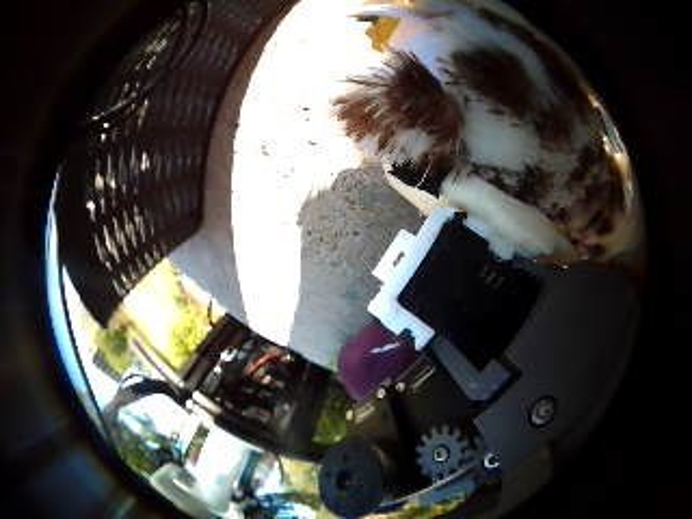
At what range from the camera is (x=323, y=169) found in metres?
0.095

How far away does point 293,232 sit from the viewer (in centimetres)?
12.3

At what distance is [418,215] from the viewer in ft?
0.318

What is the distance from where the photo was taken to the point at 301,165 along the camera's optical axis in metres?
0.096

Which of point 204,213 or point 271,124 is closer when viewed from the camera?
point 271,124

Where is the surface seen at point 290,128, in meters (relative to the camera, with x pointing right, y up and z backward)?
(-0.034, 0.080, -0.085)

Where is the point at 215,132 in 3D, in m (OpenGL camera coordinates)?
(-0.104, 0.098, -0.088)

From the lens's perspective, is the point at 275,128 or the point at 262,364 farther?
the point at 262,364

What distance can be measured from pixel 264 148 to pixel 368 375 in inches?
6.42

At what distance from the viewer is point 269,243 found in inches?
5.25

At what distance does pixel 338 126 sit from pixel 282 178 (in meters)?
0.050

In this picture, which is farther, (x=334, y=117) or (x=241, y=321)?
(x=241, y=321)

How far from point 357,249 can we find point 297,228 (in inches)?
1.89

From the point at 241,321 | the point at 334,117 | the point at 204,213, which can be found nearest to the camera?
the point at 334,117

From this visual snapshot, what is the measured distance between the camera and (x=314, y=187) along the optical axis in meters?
0.102

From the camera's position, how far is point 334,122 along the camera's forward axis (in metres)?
0.079

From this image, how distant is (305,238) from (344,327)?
10.9cm

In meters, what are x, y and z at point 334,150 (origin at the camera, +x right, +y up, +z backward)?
(-0.006, 0.063, -0.088)

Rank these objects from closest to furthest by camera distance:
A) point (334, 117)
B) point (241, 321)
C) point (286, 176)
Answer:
point (334, 117)
point (286, 176)
point (241, 321)

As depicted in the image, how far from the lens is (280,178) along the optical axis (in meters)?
0.103

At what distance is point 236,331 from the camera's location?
0.300 meters

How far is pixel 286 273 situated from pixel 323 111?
131 millimetres

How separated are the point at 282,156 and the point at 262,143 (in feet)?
0.062
